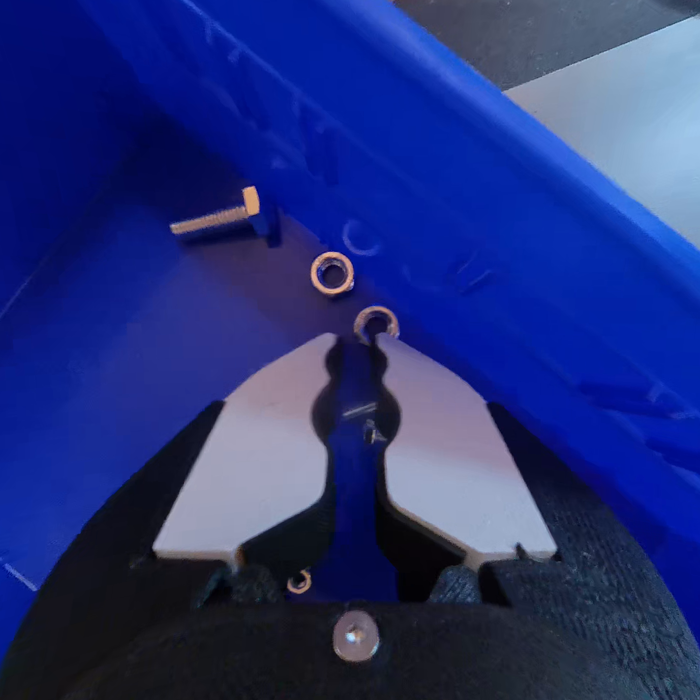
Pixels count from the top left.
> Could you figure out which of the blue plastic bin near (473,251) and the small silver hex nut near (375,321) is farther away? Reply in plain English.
Of the blue plastic bin near (473,251) and the small silver hex nut near (375,321), the more distant from the viewpoint is the small silver hex nut.
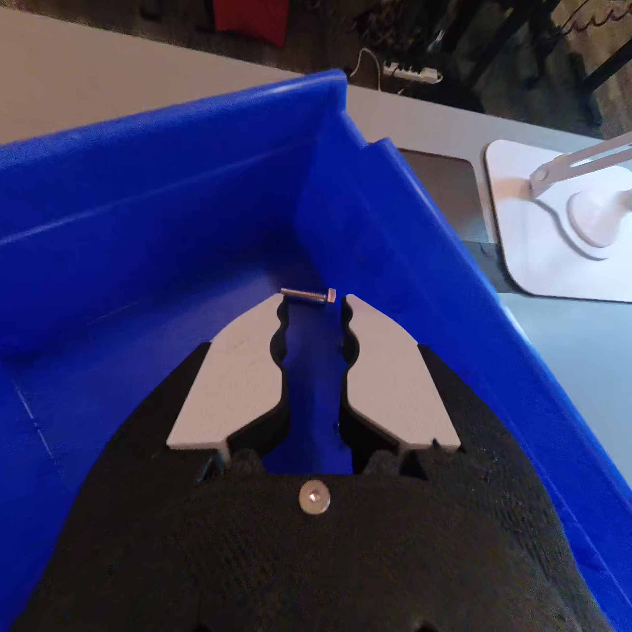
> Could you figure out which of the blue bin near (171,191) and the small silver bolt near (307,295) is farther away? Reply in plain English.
Of the blue bin near (171,191) and the small silver bolt near (307,295), the more distant from the viewpoint is the small silver bolt.
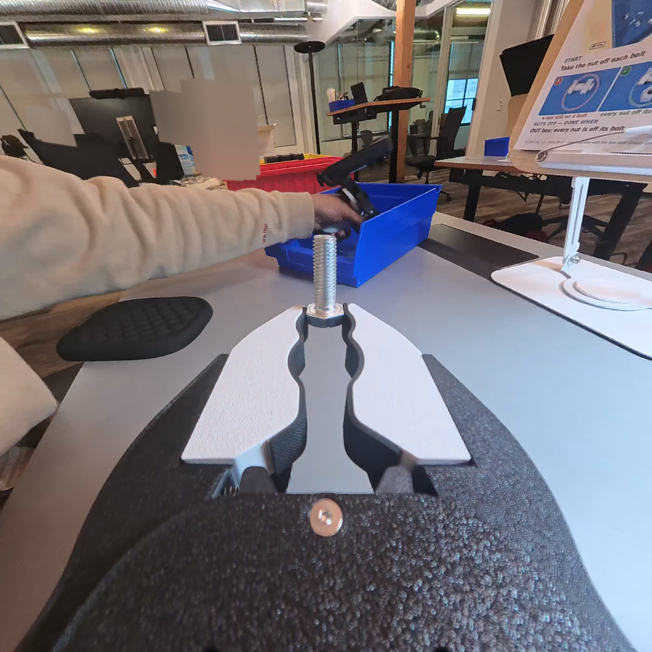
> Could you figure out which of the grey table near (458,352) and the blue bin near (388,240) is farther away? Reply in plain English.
Of the grey table near (458,352) and the blue bin near (388,240), the more distant from the viewpoint is the blue bin.
